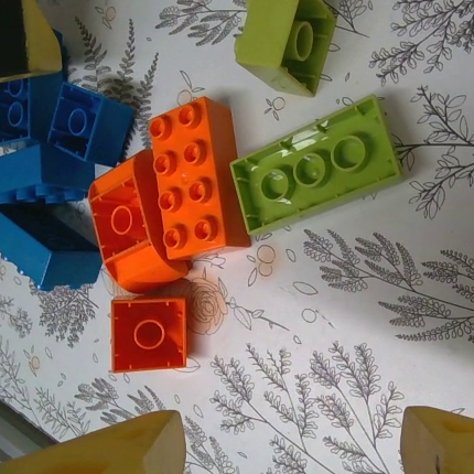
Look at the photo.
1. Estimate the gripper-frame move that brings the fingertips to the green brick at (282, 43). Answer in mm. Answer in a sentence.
The TCP reaches the green brick at (282, 43) after a tool-frame translation of 2 mm to the left, 78 mm up and 95 mm forward.
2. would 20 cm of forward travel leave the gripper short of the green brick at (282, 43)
no
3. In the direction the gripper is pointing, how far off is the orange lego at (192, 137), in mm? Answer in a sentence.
Counting only the direction the gripper points, the orange lego at (192, 137) is ahead of the jaw tips by 115 mm.
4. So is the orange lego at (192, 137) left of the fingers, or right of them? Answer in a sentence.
The orange lego at (192, 137) lies to the gripper's left.
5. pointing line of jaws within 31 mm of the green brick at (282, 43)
no
